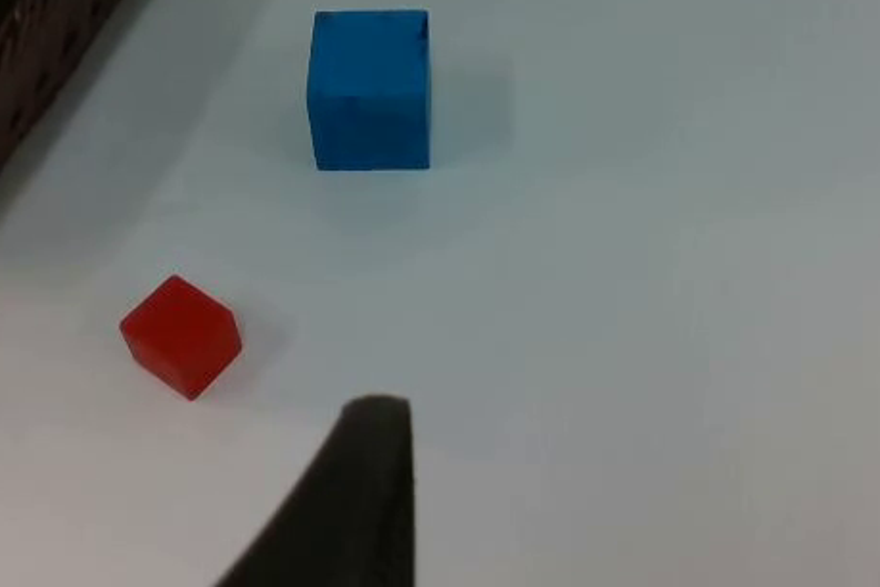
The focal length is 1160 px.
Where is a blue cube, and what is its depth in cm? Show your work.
Pixel: (369, 91)
Endpoints: (368, 10), (368, 169)
Size in the image = 169 - 10 = 159 px
Real size ~ 6.9 cm
Depth = focal length * real size / size in the image = 1160 * 6.9 / 159 = 50.3 cm
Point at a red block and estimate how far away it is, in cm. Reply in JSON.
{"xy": [179, 336], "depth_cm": 42.5}
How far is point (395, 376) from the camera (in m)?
0.443
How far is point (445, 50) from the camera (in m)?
0.557
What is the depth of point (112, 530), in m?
0.405
